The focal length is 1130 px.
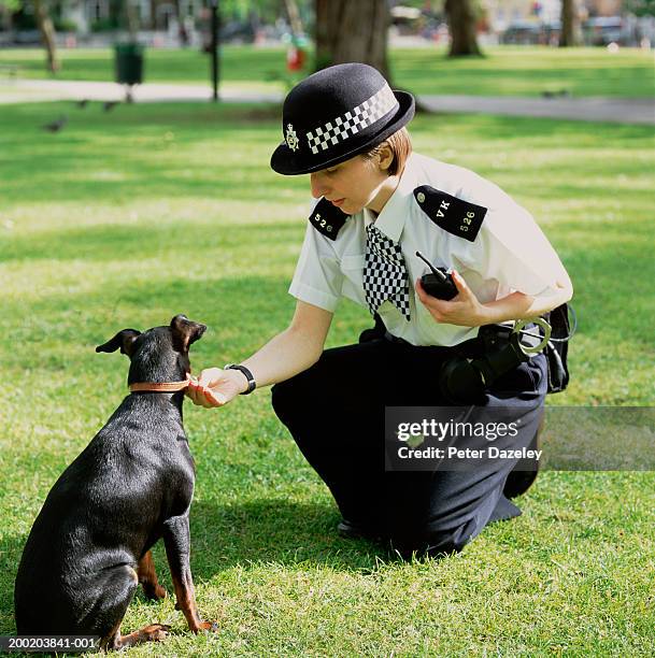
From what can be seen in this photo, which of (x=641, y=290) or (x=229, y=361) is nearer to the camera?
(x=229, y=361)

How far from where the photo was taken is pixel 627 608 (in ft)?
11.4

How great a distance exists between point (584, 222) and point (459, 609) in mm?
6621

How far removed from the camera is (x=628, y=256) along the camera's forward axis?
8320mm

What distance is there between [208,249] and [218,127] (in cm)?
961

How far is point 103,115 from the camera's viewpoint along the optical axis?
2053cm

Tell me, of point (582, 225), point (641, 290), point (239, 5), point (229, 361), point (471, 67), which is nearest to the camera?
point (229, 361)

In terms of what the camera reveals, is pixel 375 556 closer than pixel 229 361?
Yes

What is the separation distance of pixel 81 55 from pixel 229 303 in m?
46.5

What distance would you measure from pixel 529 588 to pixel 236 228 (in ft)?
20.9

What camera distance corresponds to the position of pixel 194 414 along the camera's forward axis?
5.25 metres

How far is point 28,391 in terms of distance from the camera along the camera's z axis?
5.55 meters

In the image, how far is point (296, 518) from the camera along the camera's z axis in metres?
4.23

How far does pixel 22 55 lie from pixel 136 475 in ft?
173

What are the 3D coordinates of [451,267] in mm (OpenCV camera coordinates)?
(404, -202, 3707)

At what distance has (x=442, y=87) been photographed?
26688mm

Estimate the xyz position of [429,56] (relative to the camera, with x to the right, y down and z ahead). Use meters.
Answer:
(3.88, -10.36, 43.12)

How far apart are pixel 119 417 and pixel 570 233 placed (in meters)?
6.45

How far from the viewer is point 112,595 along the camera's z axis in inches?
120

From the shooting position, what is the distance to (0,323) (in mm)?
6766

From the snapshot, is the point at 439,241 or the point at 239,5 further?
the point at 239,5

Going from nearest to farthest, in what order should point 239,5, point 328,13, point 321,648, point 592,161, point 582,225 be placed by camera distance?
point 321,648 < point 582,225 < point 592,161 < point 328,13 < point 239,5

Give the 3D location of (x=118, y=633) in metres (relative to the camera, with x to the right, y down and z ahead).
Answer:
(-0.59, 0.87, 3.22)
